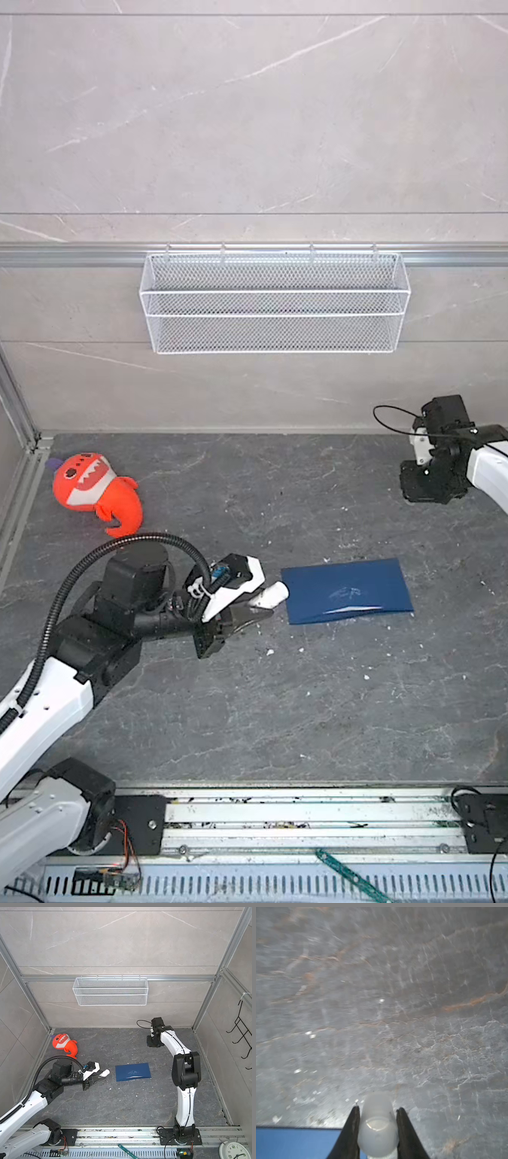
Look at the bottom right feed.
| nearer the camera, the cap seen at <377, 1129> or the spot at pixel <490, 1005> | the cap seen at <377, 1129> |
| distance from camera to the spot at pixel <430, 972> | 184 millimeters |
| direct distance the cap seen at <377, 1129>–the spot at pixel <362, 1136> | 9 millimeters |
| depth at the spot at pixel <298, 1140> | 201 millimeters |
| range offset the spot at pixel <421, 989> behind the spot at pixel <362, 1136> | 108 millimeters |
